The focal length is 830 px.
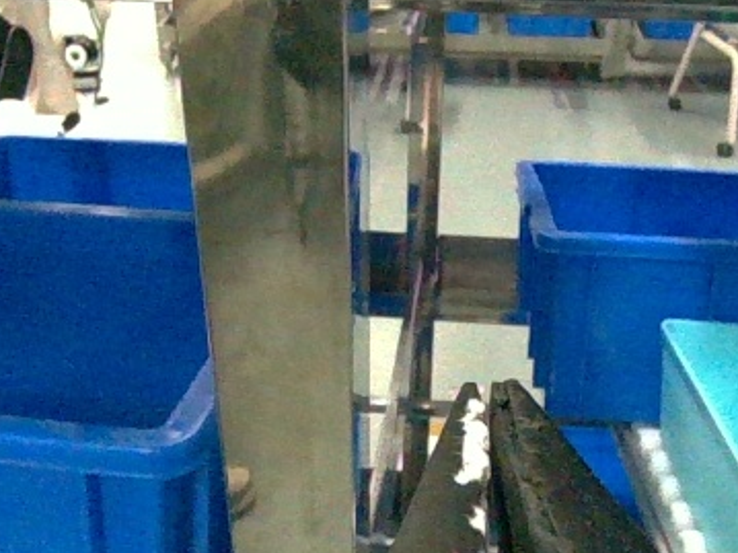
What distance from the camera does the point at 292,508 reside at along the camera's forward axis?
23.8 cm

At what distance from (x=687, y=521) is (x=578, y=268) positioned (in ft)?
0.693

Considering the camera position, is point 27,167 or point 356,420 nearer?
point 356,420

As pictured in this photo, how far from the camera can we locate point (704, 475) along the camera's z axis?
1.818ft

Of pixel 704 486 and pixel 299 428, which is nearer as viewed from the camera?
pixel 299 428

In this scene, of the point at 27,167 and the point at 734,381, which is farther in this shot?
the point at 27,167

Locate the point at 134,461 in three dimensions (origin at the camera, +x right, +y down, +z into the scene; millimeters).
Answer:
(-97, 76, 354)

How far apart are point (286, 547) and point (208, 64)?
14.1cm

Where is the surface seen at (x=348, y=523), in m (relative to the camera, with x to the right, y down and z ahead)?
(-0.006, 0.069, 0.238)

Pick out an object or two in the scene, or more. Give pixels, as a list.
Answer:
- steel post [262, 231]

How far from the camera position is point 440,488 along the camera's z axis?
3.15 inches

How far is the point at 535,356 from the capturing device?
29.38 inches

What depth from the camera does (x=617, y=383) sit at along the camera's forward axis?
719 mm

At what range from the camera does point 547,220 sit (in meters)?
0.720

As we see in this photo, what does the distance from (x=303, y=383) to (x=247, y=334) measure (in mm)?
20

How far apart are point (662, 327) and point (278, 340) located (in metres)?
0.527

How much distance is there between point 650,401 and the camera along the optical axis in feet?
2.363

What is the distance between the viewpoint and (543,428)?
8.5cm
